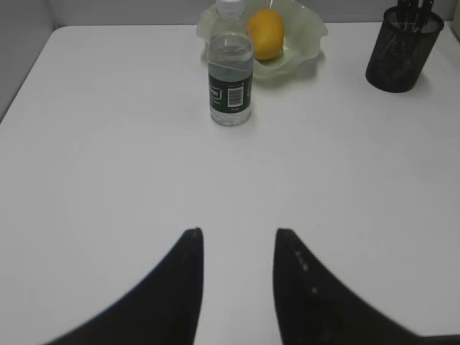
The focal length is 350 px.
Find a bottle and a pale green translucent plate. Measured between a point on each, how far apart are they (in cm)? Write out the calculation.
Bottle: at (231, 50), depth ≈ 42.2 cm
Pale green translucent plate: at (305, 29), depth ≈ 61.4 cm
Gap in the image plane ≈ 16.1 cm
Depth gap = 61.4 − 42.2 = 19.2 cm
Distance = √(gap in the image plane² + depth gap²) = √(16.1² + 19.2²) = 25.1 cm
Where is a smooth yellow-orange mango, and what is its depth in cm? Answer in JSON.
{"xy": [266, 28], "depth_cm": 57.9}
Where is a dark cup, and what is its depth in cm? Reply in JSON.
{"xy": [410, 32], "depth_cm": 48.2}
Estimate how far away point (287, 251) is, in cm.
9.9
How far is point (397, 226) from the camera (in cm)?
39.4
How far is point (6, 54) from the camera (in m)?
0.528
